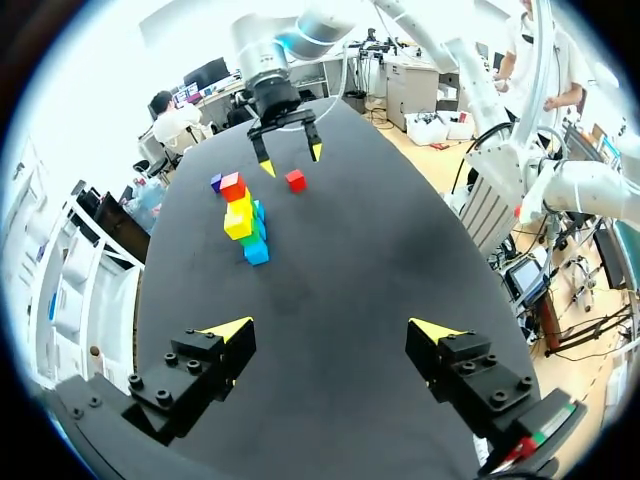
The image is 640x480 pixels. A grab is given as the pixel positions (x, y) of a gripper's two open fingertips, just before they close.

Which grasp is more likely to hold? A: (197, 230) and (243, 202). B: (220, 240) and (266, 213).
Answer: B

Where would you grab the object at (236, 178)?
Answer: [[220, 205], [254, 191]]

